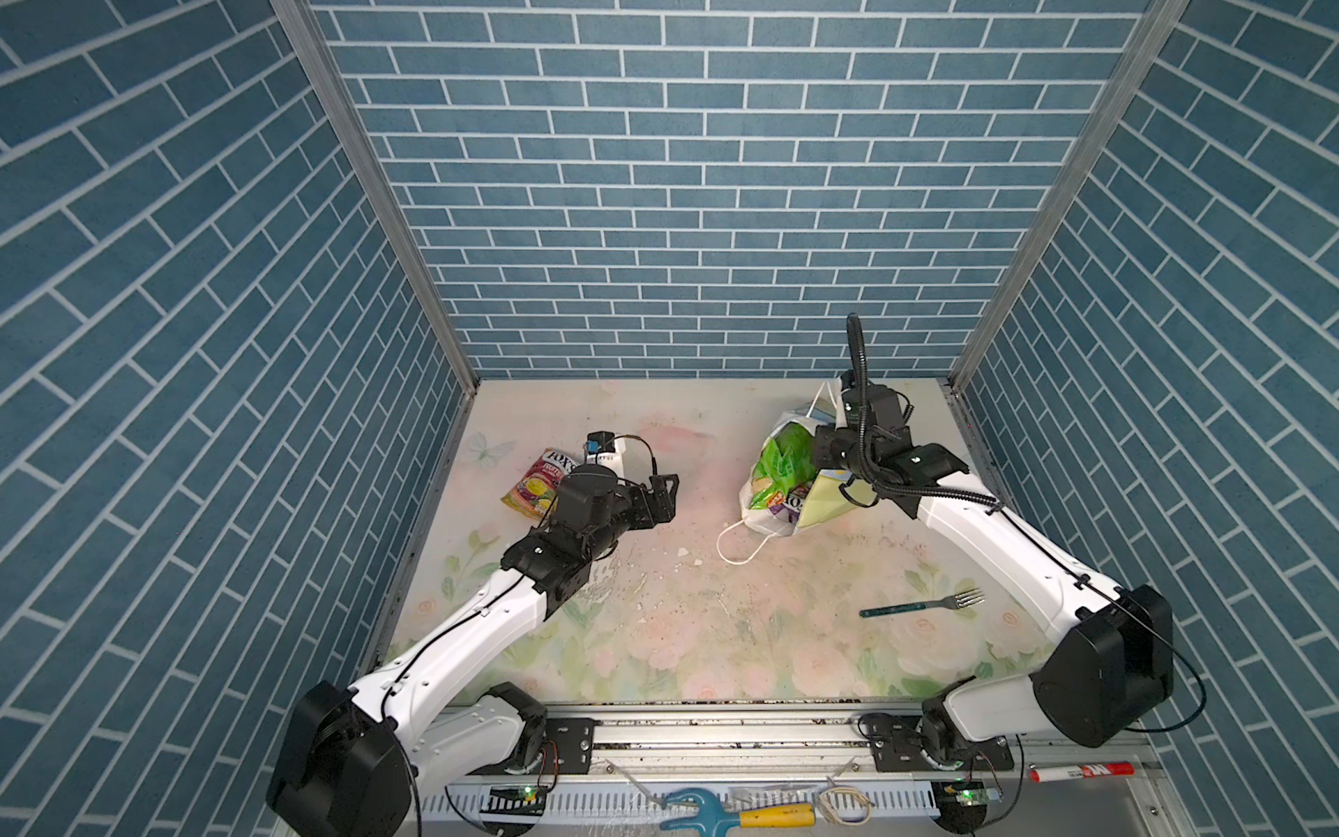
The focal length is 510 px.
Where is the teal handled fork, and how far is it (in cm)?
(960, 600), 88.1 cm
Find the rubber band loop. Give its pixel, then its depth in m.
(842, 787), 0.716 m
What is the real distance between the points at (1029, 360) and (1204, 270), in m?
0.362
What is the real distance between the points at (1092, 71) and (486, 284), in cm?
112.4
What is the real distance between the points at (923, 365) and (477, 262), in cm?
104.0
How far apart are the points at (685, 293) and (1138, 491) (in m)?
0.849
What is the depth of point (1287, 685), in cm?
58.0
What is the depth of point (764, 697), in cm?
81.1
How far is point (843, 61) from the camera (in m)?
0.776
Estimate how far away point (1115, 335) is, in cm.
81.5
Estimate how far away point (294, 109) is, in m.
0.743
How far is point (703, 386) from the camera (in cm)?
125.1
